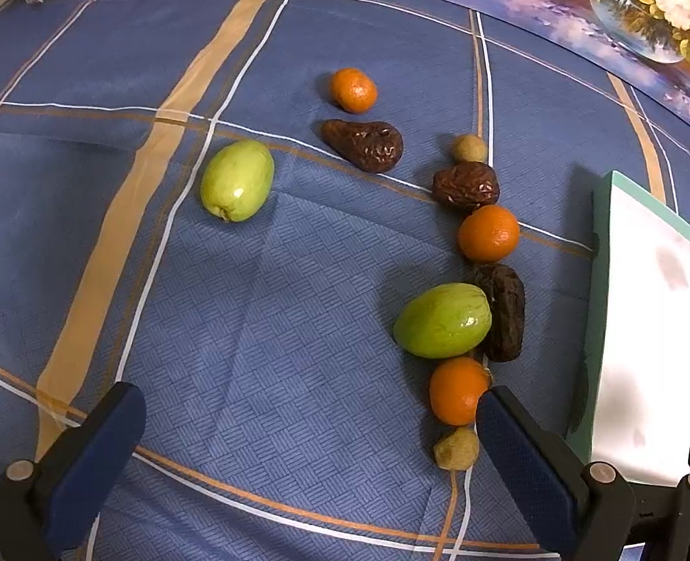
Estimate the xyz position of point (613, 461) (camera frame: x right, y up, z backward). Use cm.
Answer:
(18.6, -12.3, -20.6)

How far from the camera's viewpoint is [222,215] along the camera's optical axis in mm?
212

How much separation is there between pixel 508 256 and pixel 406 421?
0.127 m

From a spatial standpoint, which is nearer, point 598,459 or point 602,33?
point 598,459

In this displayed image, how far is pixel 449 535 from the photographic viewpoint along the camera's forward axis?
0.586ft

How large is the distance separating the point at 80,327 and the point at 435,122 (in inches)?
10.98

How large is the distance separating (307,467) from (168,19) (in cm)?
38.9

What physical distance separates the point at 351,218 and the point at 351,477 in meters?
0.147

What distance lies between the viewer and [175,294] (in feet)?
0.672

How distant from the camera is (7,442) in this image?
0.502ft

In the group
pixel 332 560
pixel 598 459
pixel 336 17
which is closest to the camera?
pixel 332 560

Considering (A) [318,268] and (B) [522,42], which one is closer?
(A) [318,268]

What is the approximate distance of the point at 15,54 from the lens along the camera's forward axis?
10.18 inches

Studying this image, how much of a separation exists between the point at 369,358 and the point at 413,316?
0.033 meters

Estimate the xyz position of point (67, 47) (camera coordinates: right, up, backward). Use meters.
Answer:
(-0.265, 0.228, -0.267)

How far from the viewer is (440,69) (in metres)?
0.306

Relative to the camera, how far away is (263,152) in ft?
0.709

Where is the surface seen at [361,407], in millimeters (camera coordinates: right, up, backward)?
(9, -66, -200)

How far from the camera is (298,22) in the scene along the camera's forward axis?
305 millimetres

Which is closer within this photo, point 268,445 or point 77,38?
point 268,445

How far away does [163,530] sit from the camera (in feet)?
0.515

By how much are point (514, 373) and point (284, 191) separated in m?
0.178

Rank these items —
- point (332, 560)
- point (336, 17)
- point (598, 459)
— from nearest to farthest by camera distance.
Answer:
1. point (332, 560)
2. point (598, 459)
3. point (336, 17)
